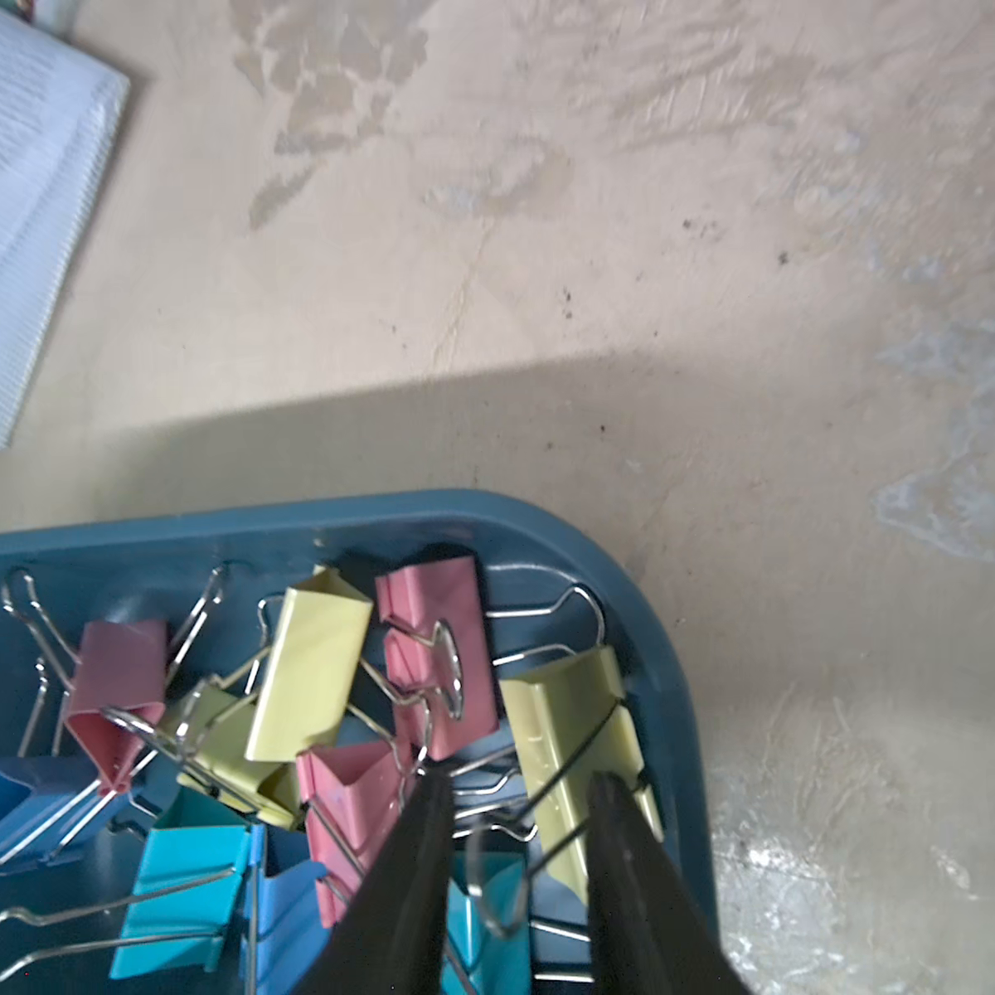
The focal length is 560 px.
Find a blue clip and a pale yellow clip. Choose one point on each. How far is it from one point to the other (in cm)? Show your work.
Blue clip: at (288, 934), depth ≈ 17.2 cm
Pale yellow clip: at (326, 613), depth ≈ 17.1 cm
Difference in the image plane ≈ 9.3 cm
Depth difference = 17.2 − 17.1 = 0.1 cm
Distance = √(difference in the image plane² + depth difference²) = √(9.3² + 0.1²) = 9.3 cm
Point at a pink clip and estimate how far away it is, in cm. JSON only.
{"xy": [116, 675], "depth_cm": 19.0}
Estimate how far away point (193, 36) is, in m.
0.240
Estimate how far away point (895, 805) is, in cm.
14.6
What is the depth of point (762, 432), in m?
0.162
